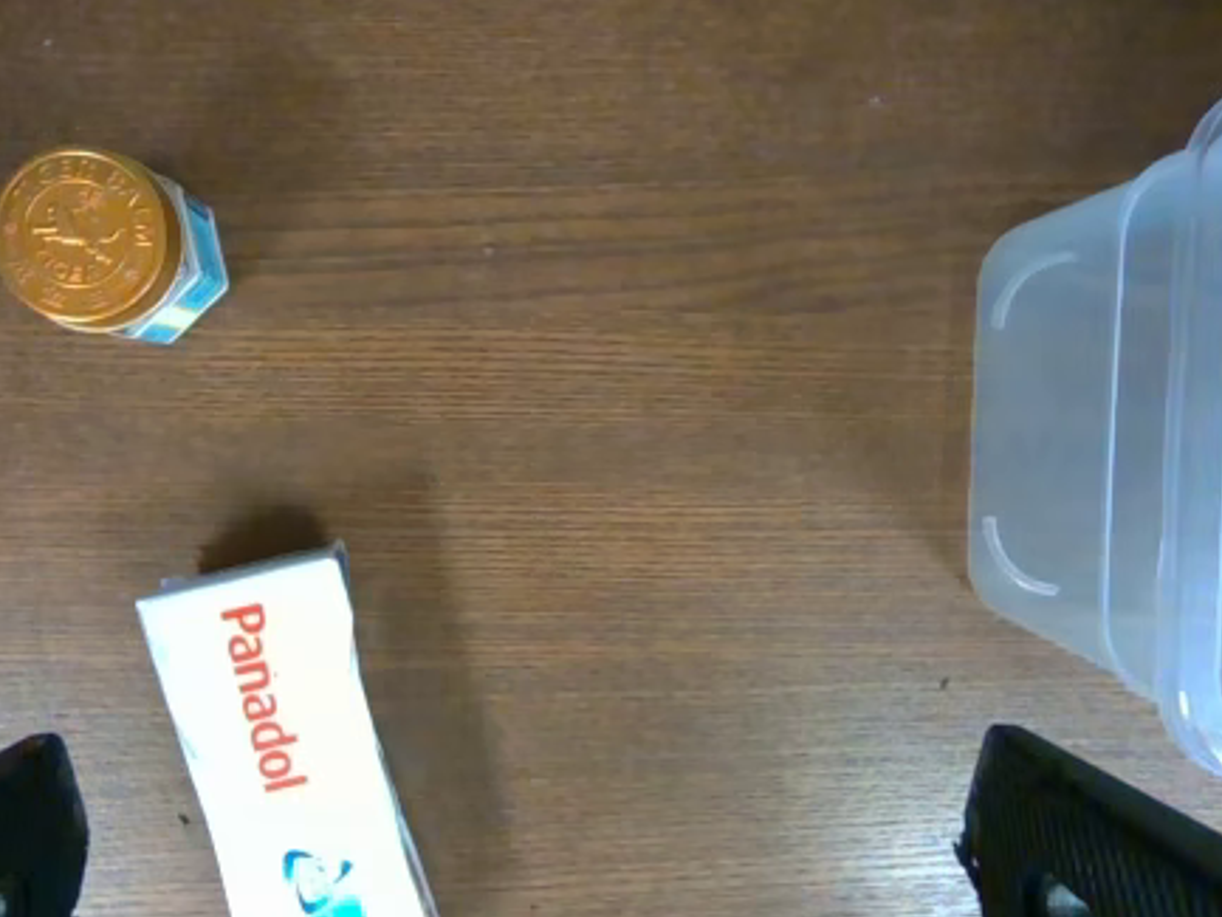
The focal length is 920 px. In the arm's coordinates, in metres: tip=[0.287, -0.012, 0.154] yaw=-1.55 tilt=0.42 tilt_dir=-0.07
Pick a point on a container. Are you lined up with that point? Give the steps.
Container: at (1203, 452)
Where the gripper would land: (507, 555)
Offset right in the image ≈ 0.127 m
Offset up in the image ≈ 0.033 m
Image right, in the arm's axes = (cos(yaw), sin(yaw)) = (cos(-1.55), sin(-1.55)) = (0.021, -1.000)
Image up, in the arm's axes = (-sin(yaw), cos(yaw)) = (1.000, 0.021)
Move = offset right * image right + offset up * image up = 0.127 * (0.021, -1.000) + 0.033 * (1.000, 0.021) = (0.036, -0.126) m
Goal = tip + move = (0.287, -0.012) + (0.036, -0.126) = (0.323, -0.138) m
Distance to move = sqrt(0.036^2 + (-0.126)^2) = 0.131 m
Lined up (within 0.02 m)? 0.131 >= 0.02, so no
